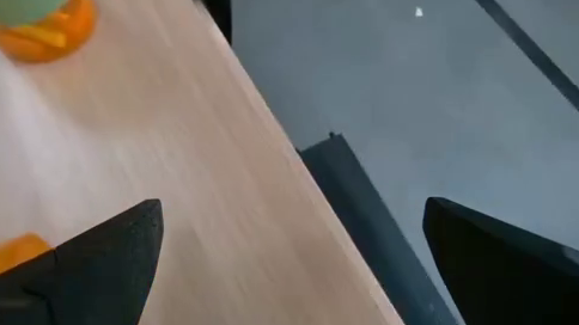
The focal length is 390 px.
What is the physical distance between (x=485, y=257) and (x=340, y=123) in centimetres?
120.6

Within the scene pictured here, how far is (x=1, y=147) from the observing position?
0.787 ft

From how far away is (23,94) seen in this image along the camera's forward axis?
0.821 ft

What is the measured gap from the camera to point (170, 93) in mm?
259

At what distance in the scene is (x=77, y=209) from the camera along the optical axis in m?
0.23

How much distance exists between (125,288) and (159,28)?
23.3 cm

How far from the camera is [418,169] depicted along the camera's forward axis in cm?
125.7

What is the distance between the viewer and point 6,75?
25.3 cm

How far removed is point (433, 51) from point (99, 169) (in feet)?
4.53

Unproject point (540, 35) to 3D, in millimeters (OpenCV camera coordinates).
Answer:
(916, -469, 1455)

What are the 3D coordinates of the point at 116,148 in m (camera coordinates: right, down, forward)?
(-0.113, -0.009, 0.246)

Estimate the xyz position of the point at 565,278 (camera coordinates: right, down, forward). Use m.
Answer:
(0.045, 0.019, 0.067)

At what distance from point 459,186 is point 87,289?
1315 mm

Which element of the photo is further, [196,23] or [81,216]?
[196,23]

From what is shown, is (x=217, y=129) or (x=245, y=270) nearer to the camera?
(x=245, y=270)

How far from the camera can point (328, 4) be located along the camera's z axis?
1410mm

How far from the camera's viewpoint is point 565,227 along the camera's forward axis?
123.3 centimetres

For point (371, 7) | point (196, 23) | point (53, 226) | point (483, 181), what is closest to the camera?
point (53, 226)

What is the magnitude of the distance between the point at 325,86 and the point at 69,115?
111.7cm

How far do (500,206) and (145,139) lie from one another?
1239 mm

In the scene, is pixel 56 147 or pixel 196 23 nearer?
pixel 56 147

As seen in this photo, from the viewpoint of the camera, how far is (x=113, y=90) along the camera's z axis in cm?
25.5

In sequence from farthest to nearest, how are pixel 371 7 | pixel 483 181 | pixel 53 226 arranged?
pixel 371 7 > pixel 483 181 > pixel 53 226
